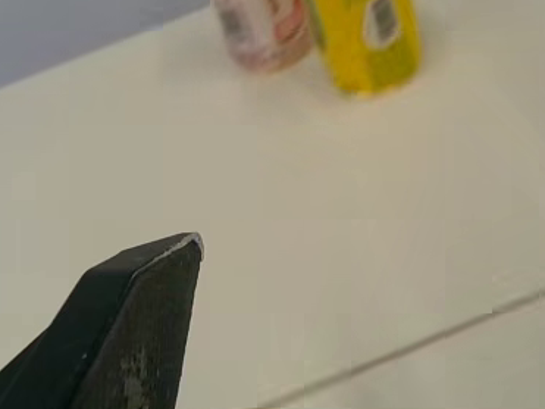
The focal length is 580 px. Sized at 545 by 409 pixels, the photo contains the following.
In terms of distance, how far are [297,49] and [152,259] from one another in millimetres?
341

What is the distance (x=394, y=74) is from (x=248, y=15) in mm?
106

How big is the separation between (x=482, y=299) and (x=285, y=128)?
183 mm

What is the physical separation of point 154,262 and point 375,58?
0.271m

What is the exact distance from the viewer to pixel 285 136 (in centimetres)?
36.6

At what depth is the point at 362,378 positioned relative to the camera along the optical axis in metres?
0.228

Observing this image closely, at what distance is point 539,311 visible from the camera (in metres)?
0.217

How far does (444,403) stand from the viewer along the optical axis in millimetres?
207

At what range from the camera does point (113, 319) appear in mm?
70

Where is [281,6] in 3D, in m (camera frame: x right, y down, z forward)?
(0.006, -0.131, 0.383)

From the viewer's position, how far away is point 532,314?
21.8 cm

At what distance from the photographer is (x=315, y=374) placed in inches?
9.35

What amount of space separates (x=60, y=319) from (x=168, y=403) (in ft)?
0.071

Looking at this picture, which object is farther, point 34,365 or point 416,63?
point 416,63

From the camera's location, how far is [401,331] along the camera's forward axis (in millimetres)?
236

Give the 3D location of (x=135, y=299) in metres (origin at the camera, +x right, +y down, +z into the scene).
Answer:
(-0.017, 0.012, 0.075)

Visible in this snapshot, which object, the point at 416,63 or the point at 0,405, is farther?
the point at 416,63

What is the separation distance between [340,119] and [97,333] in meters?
0.304

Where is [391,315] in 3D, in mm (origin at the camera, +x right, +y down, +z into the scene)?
(51, 47, 243)

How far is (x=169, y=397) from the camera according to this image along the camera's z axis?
85 mm
